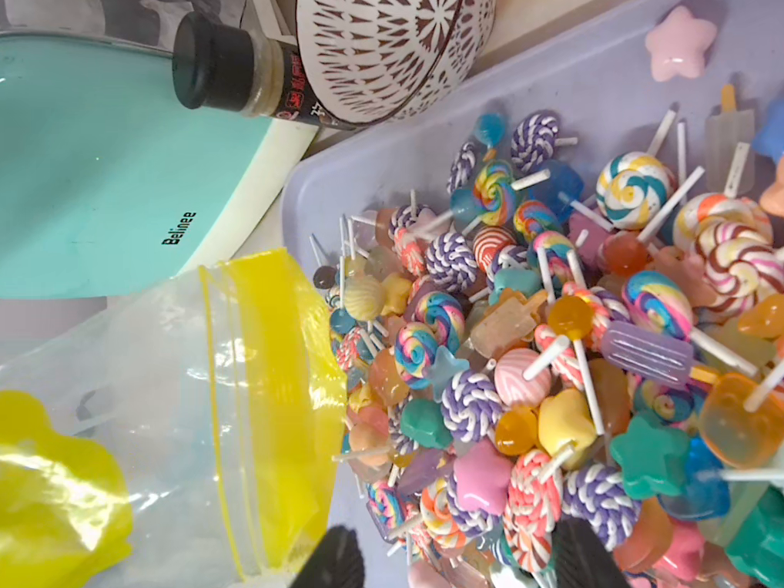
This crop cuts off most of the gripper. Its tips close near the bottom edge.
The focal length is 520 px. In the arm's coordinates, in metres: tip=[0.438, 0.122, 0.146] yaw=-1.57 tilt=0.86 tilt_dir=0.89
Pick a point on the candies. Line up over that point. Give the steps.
Candies: pixel (695, 374)
Going straight down, the gripper lands at: (652, 445)
Offset right in the picture ≈ 0.010 m
Offset up in the picture ≈ 0.020 m
Picture right, in the arm's axes = (cos(yaw), sin(yaw)) = (cos(-1.57), sin(-1.57)) = (0.001, -1.000)
Picture up, in the arm's axes = (-sin(yaw), cos(yaw)) = (1.000, 0.001)
Move = offset right × picture right + offset up × picture up = 0.010 × (0.001, -1.000) + 0.020 × (1.000, 0.001) = (0.020, -0.010) m
Goal = tip + move = (0.438, 0.122) + (0.020, -0.010) = (0.458, 0.112) m
Distance to move = √(0.020² + (-0.010)²) = 0.022 m
Already lined up (within 0.02 m)? 0.022 ≥ 0.02, so no
